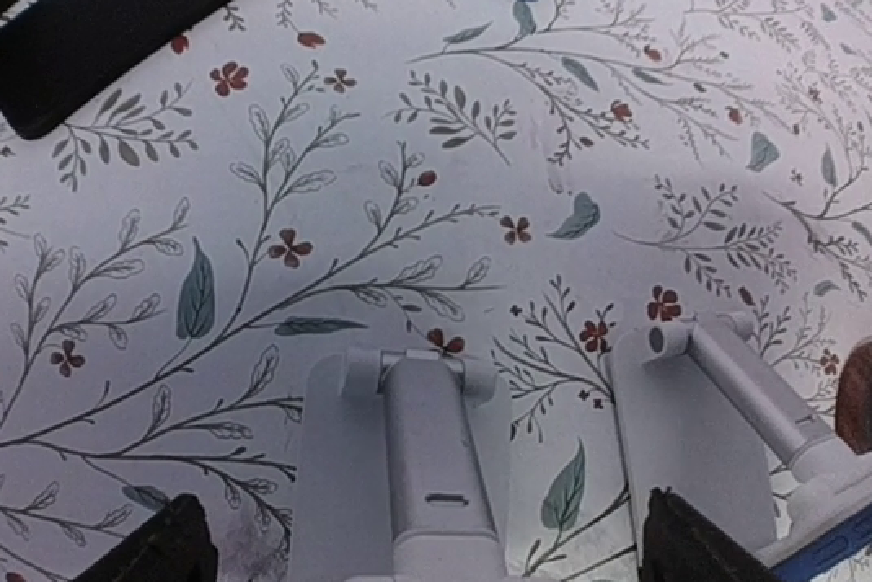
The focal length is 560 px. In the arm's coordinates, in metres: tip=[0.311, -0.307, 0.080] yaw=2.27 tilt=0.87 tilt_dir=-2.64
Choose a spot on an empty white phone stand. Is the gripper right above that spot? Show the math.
Empty white phone stand: pixel (418, 473)
Where the gripper would land: (426, 530)
Offset right in the picture ≈ 0.000 m
Offset up in the picture ≈ 0.011 m
Picture right, in the arm's axes = (cos(yaw), sin(yaw)) = (cos(2.27), sin(2.27)) = (-0.644, 0.765)
Picture up, in the arm's axes = (-sin(yaw), cos(yaw)) = (-0.765, -0.644)
Move = offset right · picture right + offset up · picture up = 0.000 · (-0.644, 0.765) + 0.011 · (-0.765, -0.644) = (-0.008, -0.007) m
Target = tip + move = (0.311, -0.307) + (-0.008, -0.007) = (0.303, -0.314) m
Distance to move = √((-0.008)² + (-0.007)²) = 0.011 m
Lined up (within 0.02 m)? 0.011 < 0.02, so yes
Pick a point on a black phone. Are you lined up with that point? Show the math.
Black phone: pixel (121, 5)
Where the gripper would land: (426, 530)
Offset right in the picture ≈ -0.123 m
Offset up in the picture ≈ 0.194 m
Picture right, in the arm's axes = (cos(yaw), sin(yaw)) = (cos(2.27), sin(2.27)) = (-0.644, 0.765)
Picture up, in the arm's axes = (-sin(yaw), cos(yaw)) = (-0.765, -0.644)
Move = offset right · picture right + offset up · picture up = -0.123 · (-0.644, 0.765) + 0.194 · (-0.765, -0.644) = (-0.069, -0.219) m
Target = tip + move = (0.311, -0.307) + (-0.069, -0.219) = (0.242, -0.526) m
Distance to move = √((-0.069)² + (-0.219)²) = 0.230 m
Lined up (within 0.02 m)? 0.230 ≥ 0.02, so no
